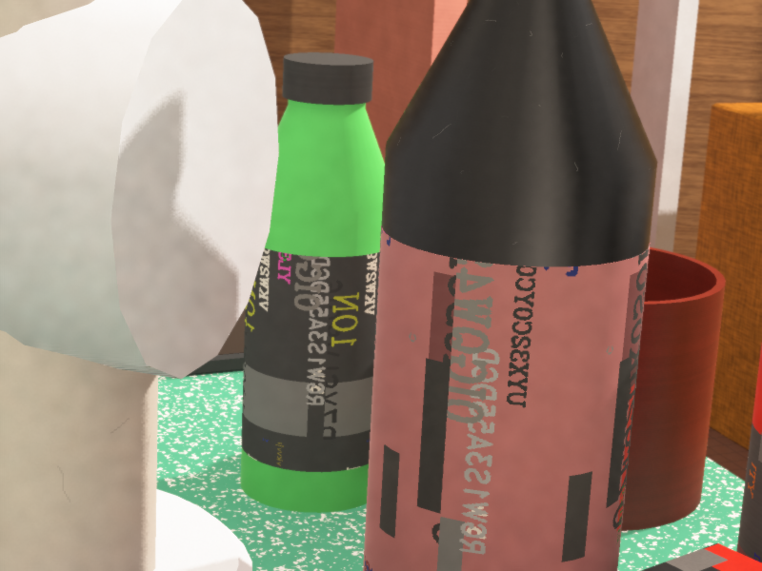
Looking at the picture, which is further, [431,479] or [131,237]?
[431,479]

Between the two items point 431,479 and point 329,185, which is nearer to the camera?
point 431,479

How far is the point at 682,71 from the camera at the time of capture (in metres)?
2.635

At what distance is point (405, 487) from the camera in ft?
1.339

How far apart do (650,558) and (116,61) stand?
0.272 metres

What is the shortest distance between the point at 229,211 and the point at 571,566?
125mm

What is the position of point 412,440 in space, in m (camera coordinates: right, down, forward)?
(0.008, 0.039, 0.403)

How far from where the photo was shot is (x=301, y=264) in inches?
20.69

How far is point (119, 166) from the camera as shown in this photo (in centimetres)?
33.8

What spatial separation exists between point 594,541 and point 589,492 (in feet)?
0.050

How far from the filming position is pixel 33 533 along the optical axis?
0.387m

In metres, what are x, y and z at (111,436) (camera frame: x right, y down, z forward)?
(-0.066, 0.037, 0.392)

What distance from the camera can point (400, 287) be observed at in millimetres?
399

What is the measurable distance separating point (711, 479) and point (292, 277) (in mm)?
184

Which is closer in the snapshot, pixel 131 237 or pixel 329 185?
pixel 131 237

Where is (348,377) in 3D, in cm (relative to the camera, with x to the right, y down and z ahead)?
(-1.1, 3.1, 53.8)

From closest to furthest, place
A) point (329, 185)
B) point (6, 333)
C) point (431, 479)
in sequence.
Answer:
point (6, 333), point (431, 479), point (329, 185)

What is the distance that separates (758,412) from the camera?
44.4 centimetres

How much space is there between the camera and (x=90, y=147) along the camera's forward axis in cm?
33.9

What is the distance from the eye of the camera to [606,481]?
0.408 m

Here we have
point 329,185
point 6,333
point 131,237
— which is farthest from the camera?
point 329,185

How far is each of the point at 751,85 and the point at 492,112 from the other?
292.0cm

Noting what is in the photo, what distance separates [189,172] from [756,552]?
0.640 feet
